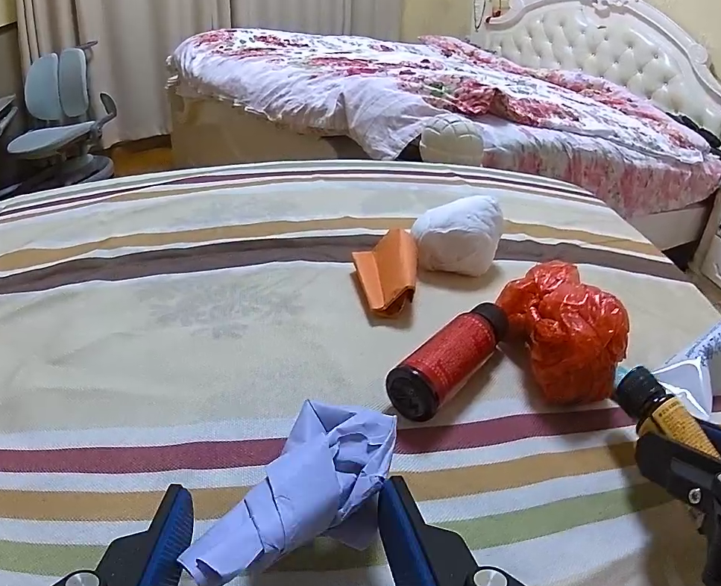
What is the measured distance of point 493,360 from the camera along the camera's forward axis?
206 millimetres

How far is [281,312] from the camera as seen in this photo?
0.221m

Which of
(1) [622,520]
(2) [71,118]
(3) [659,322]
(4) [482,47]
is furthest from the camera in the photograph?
(4) [482,47]

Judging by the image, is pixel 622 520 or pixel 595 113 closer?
pixel 622 520

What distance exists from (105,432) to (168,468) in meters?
0.033

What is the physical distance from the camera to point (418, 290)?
0.249 m

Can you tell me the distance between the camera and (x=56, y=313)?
0.208 metres

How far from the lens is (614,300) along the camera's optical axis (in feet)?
0.605

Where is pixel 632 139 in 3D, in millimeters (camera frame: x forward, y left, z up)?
(1035, -745, 447)

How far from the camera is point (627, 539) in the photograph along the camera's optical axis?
0.432ft

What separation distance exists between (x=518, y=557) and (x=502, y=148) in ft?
2.307

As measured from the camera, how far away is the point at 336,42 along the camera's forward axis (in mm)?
1992

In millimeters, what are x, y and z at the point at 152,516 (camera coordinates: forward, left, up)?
(124, 67, -71)

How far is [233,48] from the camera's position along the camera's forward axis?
1562 mm

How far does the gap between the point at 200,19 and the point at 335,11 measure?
90.3cm

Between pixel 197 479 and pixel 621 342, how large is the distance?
0.583 ft

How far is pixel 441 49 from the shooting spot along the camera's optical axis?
2.284 metres

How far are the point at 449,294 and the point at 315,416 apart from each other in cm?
13.6

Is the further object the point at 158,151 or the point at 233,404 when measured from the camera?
the point at 158,151

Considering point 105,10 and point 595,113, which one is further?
point 105,10

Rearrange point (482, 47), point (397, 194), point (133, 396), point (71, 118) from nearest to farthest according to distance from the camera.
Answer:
1. point (133, 396)
2. point (397, 194)
3. point (71, 118)
4. point (482, 47)

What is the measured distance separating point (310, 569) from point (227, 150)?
5.174ft

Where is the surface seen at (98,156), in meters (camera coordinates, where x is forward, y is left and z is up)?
(2.143, 1.377, 0.818)
